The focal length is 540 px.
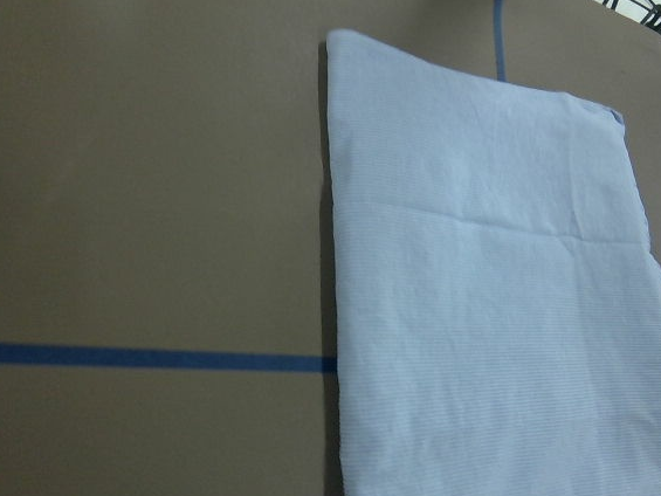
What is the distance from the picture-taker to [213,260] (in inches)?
12.20

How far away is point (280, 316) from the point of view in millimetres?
320

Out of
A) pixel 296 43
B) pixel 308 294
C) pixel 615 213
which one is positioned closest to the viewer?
pixel 308 294

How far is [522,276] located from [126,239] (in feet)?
0.950

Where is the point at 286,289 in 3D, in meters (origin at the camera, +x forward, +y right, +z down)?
(0.326, -0.027, 0.025)

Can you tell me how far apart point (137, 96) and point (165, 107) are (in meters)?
0.016

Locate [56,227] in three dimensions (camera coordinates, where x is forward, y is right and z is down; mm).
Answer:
(276, -137, -10)

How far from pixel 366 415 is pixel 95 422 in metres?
0.148

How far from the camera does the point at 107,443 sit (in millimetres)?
262

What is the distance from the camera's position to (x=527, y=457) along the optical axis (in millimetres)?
365

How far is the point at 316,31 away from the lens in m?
0.388

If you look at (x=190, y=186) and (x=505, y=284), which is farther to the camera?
(x=505, y=284)

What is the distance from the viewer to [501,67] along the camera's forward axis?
18.77 inches

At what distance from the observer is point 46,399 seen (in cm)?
25.5

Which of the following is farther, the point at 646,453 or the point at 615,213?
the point at 615,213

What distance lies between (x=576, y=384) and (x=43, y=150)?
0.387m

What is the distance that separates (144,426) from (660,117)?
1.963ft

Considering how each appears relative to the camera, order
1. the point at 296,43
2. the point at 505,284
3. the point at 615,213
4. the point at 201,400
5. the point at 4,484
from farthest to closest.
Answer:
the point at 615,213 > the point at 505,284 > the point at 296,43 > the point at 201,400 > the point at 4,484

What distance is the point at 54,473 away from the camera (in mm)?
250

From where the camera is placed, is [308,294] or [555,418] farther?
[555,418]

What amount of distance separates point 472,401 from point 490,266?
10.4 centimetres

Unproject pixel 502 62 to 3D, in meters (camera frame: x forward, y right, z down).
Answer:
(0.480, 0.152, -0.164)

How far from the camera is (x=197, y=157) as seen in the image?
0.320m
